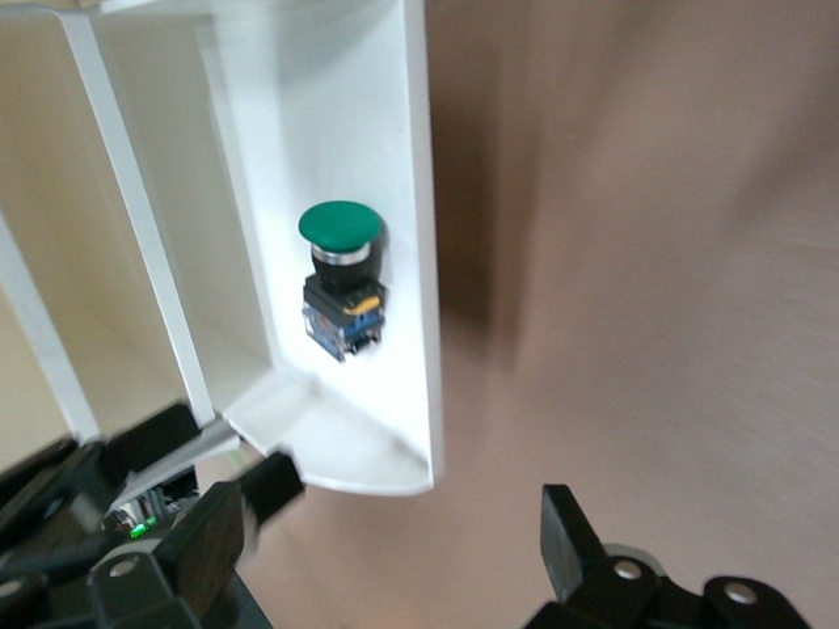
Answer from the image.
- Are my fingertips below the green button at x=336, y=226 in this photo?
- Yes.
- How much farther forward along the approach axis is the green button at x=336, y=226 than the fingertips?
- Approx. 8.2 cm.
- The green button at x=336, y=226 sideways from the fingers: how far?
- Left 3.1 cm.
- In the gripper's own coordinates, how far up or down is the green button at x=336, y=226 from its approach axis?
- Up 9.9 cm.
